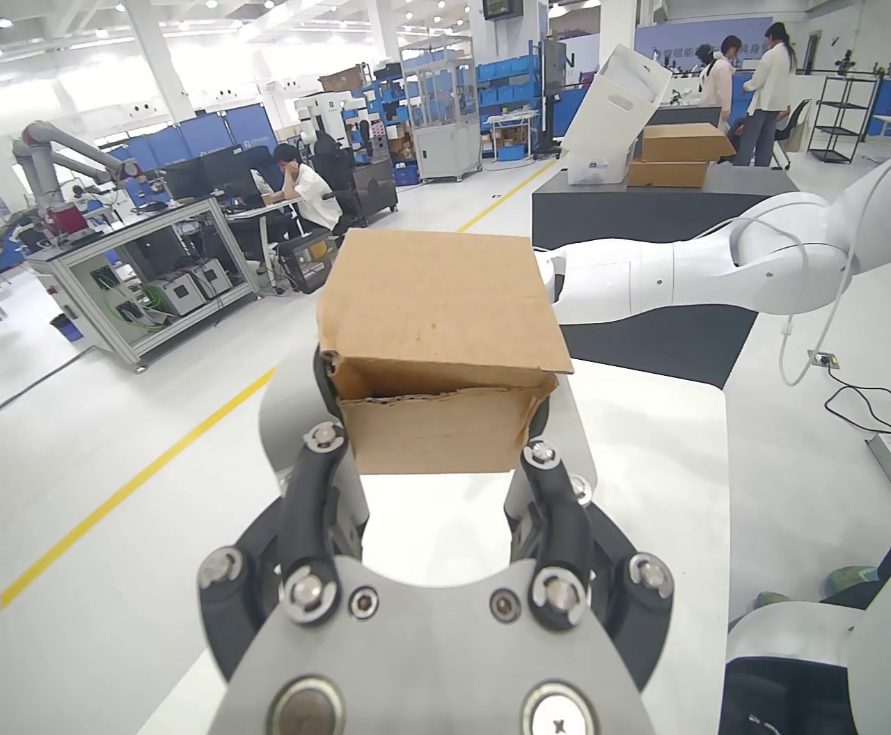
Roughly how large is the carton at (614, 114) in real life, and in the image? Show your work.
True size ≈ 43.2 cm
Endpoints: (581, 183), (643, 55)
Size in pixels = sqrt((643 - 581)^2 + (183 - 55)^2) = 142 px
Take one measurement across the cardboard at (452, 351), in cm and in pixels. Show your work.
True size ≈ 7.3 cm
Endpoints: (321, 351), (566, 351)
Size in pixels = 566 - 321 = 245 px
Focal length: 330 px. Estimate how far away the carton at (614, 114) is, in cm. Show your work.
Depth = focal length * true size / size in pixels = 330 * 43.2 / 142 = 100.4 cm
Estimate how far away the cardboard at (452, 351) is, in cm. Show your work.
Depth = focal length * true size / size in pixels = 330 * 7.3 / 245 = 9.8 cm
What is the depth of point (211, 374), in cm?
225.2
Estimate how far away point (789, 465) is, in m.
1.160
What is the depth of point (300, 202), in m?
3.015
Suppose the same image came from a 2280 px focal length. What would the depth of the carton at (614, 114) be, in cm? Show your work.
Depth = focal length * true size / size in pixels = 2280 * 43.2 / 142 = 693.6 cm
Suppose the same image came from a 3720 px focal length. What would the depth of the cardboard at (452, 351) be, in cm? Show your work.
Depth = focal length * true size / size in pixels = 3720 * 7.3 / 245 = 110.8 cm
